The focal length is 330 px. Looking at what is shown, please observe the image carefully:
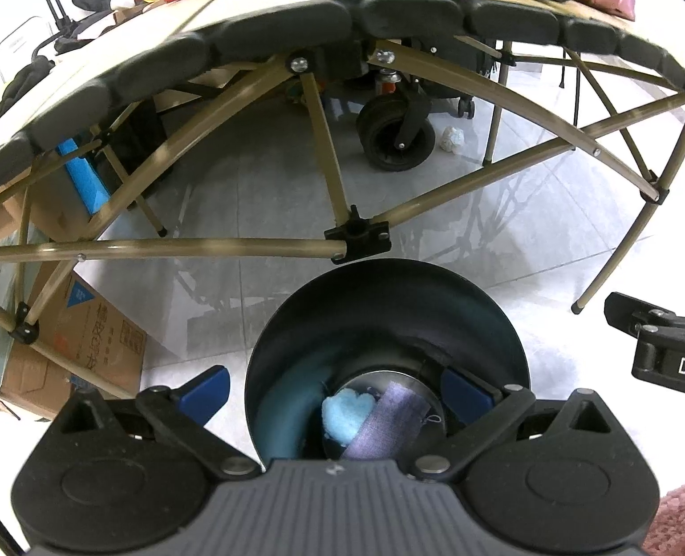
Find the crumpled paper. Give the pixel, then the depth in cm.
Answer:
(451,137), 75.7 cm

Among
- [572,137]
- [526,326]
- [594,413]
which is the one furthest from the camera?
[526,326]

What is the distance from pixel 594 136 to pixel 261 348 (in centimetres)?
33.3

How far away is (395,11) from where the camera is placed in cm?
5.7

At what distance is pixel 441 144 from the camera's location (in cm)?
78.7

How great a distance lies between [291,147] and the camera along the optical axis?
2.830 feet

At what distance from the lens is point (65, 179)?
678 millimetres

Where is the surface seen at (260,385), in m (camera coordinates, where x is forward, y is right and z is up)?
(0.257, -0.067, -0.088)

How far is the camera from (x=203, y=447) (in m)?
0.062

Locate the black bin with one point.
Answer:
(383, 326)

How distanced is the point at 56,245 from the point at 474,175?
32.0cm

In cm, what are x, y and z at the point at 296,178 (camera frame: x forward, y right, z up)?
(78.7, -11.2, 24.6)

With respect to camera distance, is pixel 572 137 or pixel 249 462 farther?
pixel 572 137

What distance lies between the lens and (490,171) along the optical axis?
22.9 centimetres

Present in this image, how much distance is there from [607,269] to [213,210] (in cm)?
83.1

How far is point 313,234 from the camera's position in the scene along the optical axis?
680 mm

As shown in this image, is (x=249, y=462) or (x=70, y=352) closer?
(x=249, y=462)

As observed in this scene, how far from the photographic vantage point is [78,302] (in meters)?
0.398

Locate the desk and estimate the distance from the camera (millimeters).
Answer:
[267,47], 61 millimeters

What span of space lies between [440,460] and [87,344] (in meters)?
0.545
